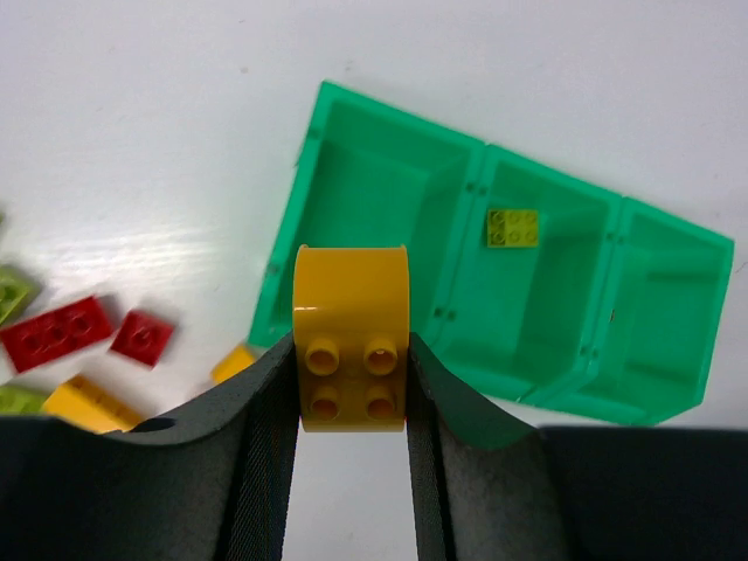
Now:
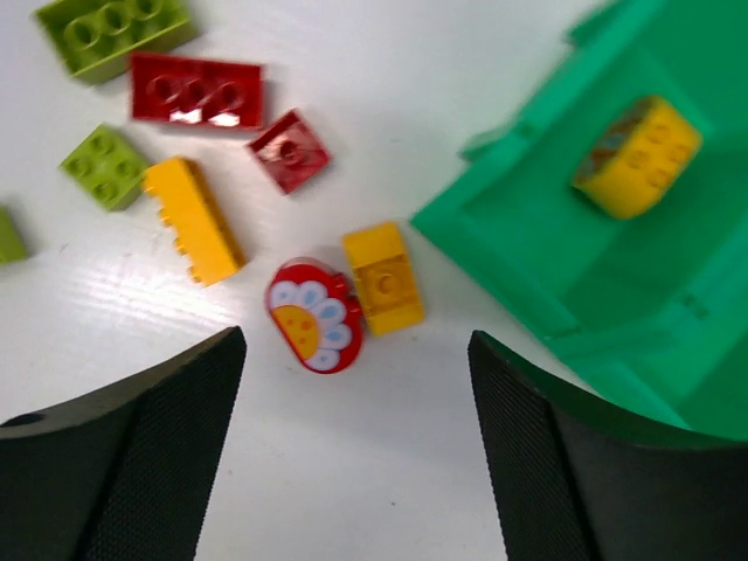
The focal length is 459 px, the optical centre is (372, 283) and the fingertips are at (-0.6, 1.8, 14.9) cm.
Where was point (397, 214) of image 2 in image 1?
[240, 338]
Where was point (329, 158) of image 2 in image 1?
[172, 326]
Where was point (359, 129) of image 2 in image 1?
[185, 294]
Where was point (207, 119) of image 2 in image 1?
[73, 347]
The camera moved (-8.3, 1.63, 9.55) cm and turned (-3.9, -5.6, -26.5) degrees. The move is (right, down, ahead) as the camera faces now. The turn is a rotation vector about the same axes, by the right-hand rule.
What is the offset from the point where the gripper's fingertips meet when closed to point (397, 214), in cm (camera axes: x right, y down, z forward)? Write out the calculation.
In image 1: (240, 338)
Lens distortion: small
With the camera's turn undone = (240, 338) rotated by (3.9, 5.6, 26.5) degrees = (283, 254)
Disparity in x = 283 - 397 = -114 px
Pixels from centre = 283 - 372 = -89 px
Depth = (focal length × move right - pixels from centre × move ahead) / disparity = (459 × (-8.3) - (-89) × 9.55) / (-114) = (-3809.7 - (-849.95)) / (-114) = -2959.75 / (-114) = 26.0 cm
Right of the camera = (x - centre x) × depth / focal length = (397 - 372) × 26.0 / 459 = 1.4 cm
Down from the camera = (y - centre y) × depth / focal length = (214 - 283) × 26.0 / 459 = -3.9 cm
Offset = (right, down, depth) - fingertips = (1.4, -3.9, 26.0) - (-0.6, 1.8, 14.9) = (2.0, -5.7, 11.1) cm
Between the fingers? no
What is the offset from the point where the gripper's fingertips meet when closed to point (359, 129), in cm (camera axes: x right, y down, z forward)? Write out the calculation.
In image 1: (185, 294)
Lens distortion: small
With the camera's turn undone = (185, 294) rotated by (3.9, 5.6, 26.5) degrees = (254, 192)
Disparity in x = 254 - 359 = -105 px
Pixels from centre = 254 - 372 = -118 px
Depth = (focal length × move right - pixels from centre × move ahead) / disparity = (459 × (-8.3) - (-118) × 9.55) / (-105) = (-3809.7 - (-1126.9)) / (-105) = -2682.8 / (-105) = 25.6 cm
Right of the camera = (x - centre x) × depth / focal length = (359 - 372) × 25.6 / 459 = -0.7 cm
Down from the camera = (y - centre y) × depth / focal length = (129 - 283) × 25.6 / 459 = -8.6 cm
Offset = (right, down, depth) - fingertips = (-0.7, -8.6, 25.6) - (-0.6, 1.8, 14.9) = (-0.1, -10.4, 10.7) cm
Between the fingers? no
